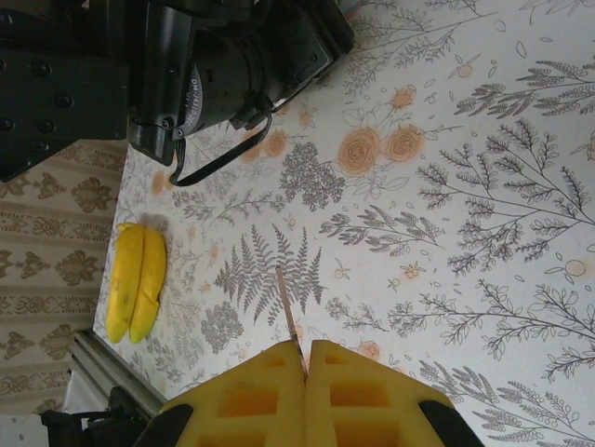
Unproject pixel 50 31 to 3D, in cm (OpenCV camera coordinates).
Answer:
(-9.2, -7.0, 13.2)

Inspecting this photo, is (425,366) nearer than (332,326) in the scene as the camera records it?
Yes

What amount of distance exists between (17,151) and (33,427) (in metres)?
0.350

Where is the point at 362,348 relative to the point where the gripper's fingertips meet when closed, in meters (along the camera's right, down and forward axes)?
(0.046, 0.061, 0.186)

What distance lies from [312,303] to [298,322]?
0.024 m

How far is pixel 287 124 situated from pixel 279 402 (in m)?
0.336

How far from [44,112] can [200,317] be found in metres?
0.327

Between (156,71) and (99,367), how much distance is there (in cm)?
60.0

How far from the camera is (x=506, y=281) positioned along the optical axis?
0.721 feet

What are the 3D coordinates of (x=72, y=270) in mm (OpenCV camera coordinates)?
(-430, 89, 681)

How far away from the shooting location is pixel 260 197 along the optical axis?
0.385 metres

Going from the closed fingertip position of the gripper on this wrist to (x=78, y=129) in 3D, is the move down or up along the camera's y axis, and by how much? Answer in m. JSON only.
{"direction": "up", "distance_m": 0.075}

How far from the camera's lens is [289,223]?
1.151 feet

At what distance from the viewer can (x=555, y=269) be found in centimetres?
20.4

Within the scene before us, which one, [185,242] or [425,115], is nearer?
[425,115]

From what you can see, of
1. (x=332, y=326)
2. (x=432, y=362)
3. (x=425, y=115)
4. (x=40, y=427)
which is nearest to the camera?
(x=432, y=362)

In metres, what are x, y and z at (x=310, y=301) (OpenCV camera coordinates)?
(0.009, 0.069, 0.320)

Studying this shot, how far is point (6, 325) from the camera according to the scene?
0.615m

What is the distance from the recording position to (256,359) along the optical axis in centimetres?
8.0

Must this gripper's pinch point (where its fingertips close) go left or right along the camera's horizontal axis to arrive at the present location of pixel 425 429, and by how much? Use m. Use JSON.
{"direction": "right", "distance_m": 0.018}

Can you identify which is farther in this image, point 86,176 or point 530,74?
point 86,176

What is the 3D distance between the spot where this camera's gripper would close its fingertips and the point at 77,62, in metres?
0.137

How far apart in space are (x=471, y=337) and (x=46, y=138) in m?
0.251

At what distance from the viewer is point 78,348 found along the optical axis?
0.674 m

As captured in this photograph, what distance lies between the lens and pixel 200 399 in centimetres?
6.5

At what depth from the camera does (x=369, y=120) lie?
1.001 ft

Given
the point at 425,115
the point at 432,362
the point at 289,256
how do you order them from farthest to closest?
1. the point at 289,256
2. the point at 425,115
3. the point at 432,362
